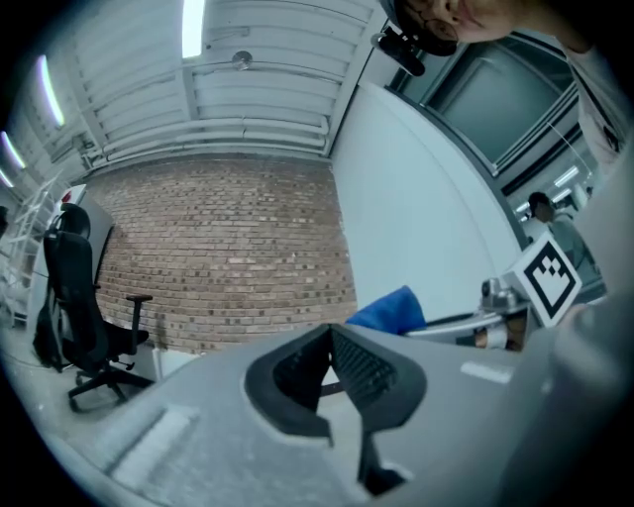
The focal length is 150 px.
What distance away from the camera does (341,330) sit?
0.102 meters

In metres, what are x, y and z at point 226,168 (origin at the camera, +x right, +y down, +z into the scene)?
(-1.035, -0.908, 1.368)

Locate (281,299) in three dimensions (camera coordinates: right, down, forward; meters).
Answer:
(-0.282, 0.361, 1.052)

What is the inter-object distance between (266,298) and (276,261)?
0.294m

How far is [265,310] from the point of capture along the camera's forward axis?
0.991 m

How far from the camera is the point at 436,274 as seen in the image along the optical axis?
60.2 centimetres

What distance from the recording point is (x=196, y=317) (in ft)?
2.693

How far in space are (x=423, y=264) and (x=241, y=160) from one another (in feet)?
6.559

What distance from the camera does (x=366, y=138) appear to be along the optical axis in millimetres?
1117

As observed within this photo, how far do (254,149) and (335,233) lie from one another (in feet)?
4.773

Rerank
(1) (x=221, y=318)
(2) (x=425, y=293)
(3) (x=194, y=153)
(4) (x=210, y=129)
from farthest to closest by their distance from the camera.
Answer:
(3) (x=194, y=153), (4) (x=210, y=129), (1) (x=221, y=318), (2) (x=425, y=293)

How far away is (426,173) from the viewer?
2.076ft

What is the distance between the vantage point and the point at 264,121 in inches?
48.61

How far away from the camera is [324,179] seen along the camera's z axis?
5.503 ft

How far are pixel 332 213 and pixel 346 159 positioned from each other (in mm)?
629

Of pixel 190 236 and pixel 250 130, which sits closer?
pixel 190 236

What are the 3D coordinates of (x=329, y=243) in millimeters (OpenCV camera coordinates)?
(85, -70, 1351)

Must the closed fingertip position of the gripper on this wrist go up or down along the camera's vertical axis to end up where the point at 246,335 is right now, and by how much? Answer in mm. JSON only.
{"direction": "down", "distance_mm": 529}

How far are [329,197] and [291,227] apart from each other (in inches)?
22.85

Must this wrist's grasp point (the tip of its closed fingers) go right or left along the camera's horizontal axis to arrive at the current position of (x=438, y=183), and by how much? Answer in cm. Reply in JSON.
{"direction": "right", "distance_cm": 56.3}

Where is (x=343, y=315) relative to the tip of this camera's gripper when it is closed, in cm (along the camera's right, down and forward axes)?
(17.6, 46.3, 101.4)

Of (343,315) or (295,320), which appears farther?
(343,315)

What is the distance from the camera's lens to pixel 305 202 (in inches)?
57.52

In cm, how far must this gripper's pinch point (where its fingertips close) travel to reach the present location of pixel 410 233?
83.4

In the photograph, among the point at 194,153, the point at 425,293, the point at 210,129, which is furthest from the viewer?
the point at 194,153

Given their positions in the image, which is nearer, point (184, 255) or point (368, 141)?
point (184, 255)

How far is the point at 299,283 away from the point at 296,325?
1.026 feet
